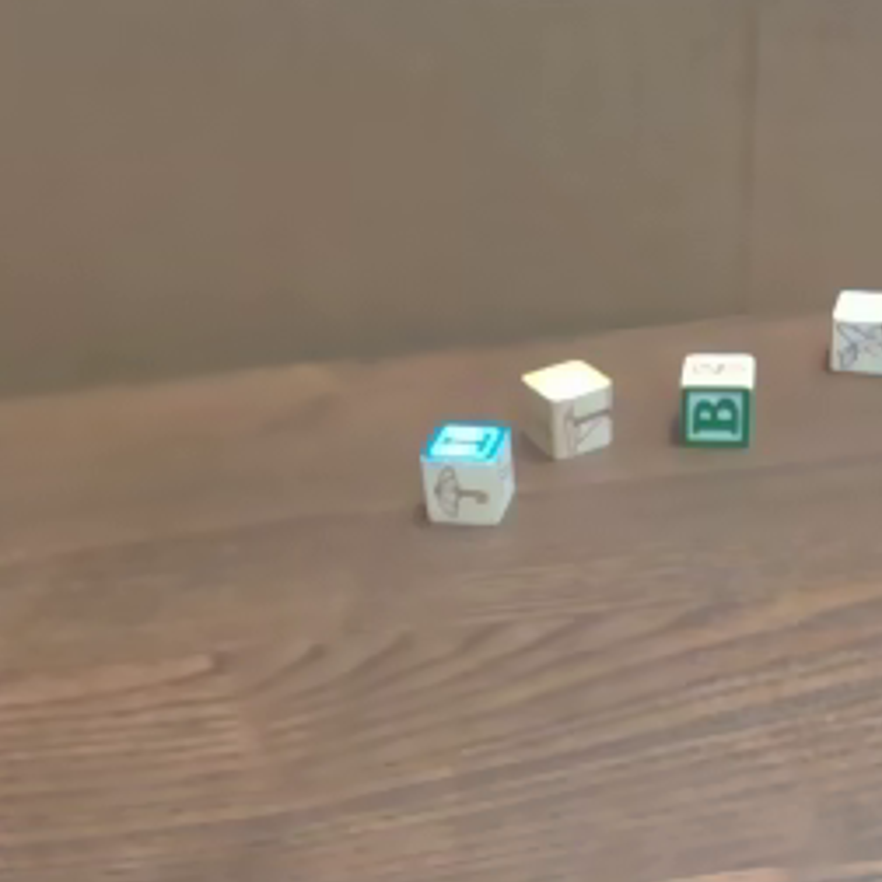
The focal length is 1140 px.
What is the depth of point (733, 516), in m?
0.448
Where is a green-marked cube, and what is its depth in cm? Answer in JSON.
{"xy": [715, 372], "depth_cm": 49.4}
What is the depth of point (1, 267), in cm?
63.2
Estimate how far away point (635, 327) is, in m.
0.638
